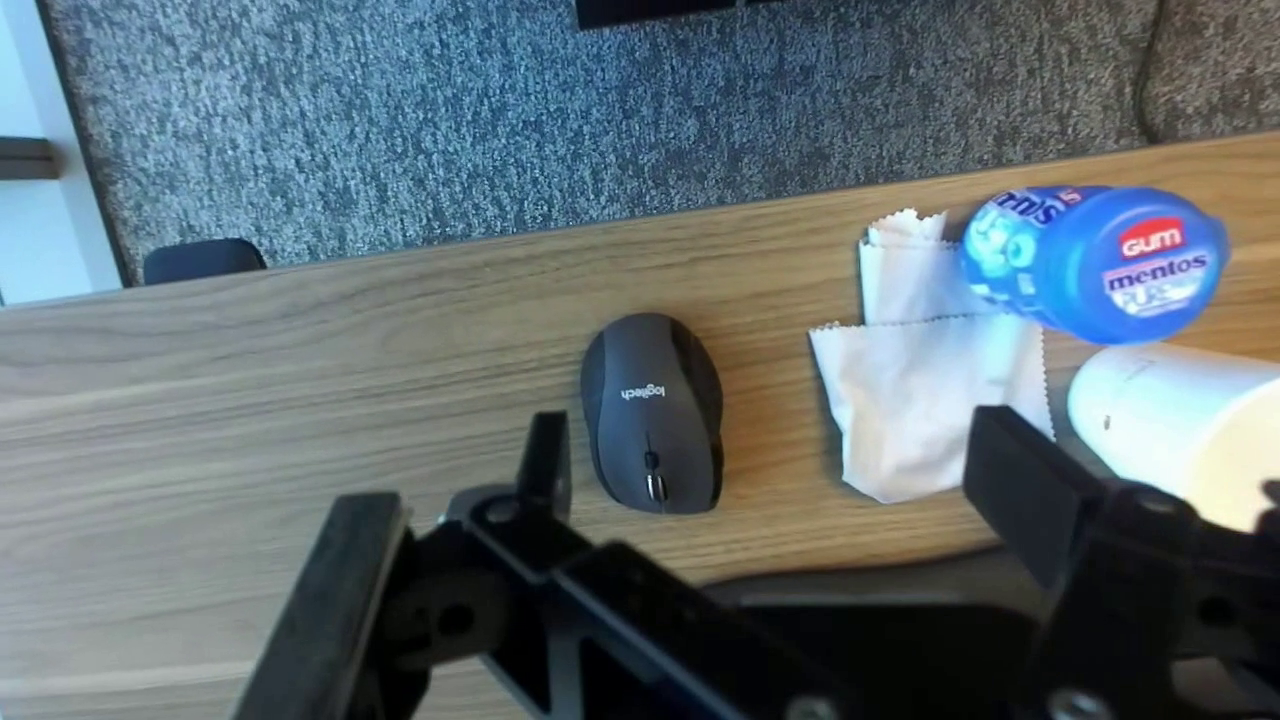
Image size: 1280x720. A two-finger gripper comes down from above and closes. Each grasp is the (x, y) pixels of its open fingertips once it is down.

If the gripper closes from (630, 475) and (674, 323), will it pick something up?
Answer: No

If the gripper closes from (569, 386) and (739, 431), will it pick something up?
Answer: Yes

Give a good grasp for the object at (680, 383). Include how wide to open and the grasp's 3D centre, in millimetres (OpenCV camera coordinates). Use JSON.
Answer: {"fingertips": [[563, 408], [742, 415]], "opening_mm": 90, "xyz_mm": [7, 26, 367]}

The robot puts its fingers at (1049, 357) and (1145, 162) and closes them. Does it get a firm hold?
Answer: Yes

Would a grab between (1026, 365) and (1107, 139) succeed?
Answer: Yes

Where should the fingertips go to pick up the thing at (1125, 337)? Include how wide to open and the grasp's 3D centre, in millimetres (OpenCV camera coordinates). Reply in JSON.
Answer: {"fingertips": [[1063, 360], [1132, 158]], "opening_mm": 78, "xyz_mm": [174, -37, 279]}

